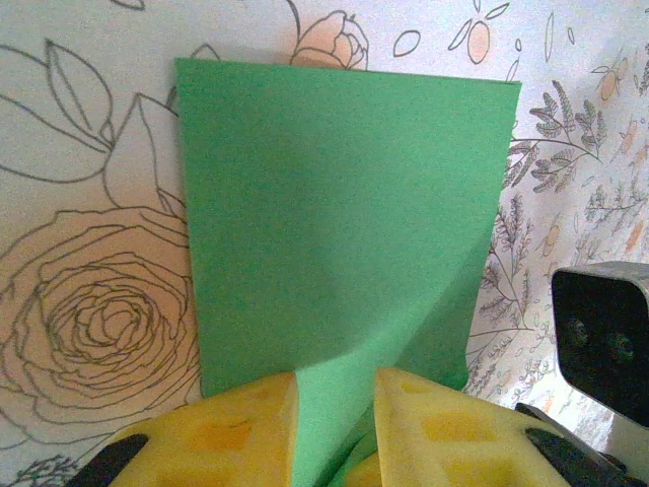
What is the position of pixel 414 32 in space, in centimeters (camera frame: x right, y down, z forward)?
(1.8, -4.4, 8.2)

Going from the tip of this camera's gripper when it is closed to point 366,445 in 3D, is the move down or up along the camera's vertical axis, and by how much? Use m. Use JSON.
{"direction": "down", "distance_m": 0.029}

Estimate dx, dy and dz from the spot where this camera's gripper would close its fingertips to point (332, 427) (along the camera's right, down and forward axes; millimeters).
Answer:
(-1, 16, 15)

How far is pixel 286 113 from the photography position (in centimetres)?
6.9

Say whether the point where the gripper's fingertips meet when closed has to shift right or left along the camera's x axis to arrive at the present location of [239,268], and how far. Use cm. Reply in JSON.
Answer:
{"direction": "left", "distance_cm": 1.8}

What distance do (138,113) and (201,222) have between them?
0.76 inches

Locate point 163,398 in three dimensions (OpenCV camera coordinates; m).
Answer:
(-0.031, 0.029, 0.073)

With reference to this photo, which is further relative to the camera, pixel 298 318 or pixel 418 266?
pixel 418 266

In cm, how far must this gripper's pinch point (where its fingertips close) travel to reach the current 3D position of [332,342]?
1.1

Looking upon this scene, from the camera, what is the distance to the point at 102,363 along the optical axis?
0.064m

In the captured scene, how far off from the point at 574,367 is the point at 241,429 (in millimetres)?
123

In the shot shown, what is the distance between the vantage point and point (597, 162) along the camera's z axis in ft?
0.551

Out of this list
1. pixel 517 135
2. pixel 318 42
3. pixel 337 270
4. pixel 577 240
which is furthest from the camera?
pixel 577 240

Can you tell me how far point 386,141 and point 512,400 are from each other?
0.173 meters

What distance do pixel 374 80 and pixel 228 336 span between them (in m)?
0.058

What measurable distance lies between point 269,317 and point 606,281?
10.3 cm

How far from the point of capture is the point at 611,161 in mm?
178

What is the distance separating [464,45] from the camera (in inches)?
3.64

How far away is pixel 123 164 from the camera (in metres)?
0.056

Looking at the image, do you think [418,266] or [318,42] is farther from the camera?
[418,266]

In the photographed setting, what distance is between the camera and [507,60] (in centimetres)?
10.5

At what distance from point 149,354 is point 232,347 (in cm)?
1.6

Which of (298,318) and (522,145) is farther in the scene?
(522,145)

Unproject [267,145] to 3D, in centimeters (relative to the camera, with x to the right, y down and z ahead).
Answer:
(-1.1, -1.7, 6.9)

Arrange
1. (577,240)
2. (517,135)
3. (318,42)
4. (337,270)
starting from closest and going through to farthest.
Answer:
(318,42), (337,270), (517,135), (577,240)

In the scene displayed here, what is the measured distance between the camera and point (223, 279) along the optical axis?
72 millimetres

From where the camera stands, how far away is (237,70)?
61mm
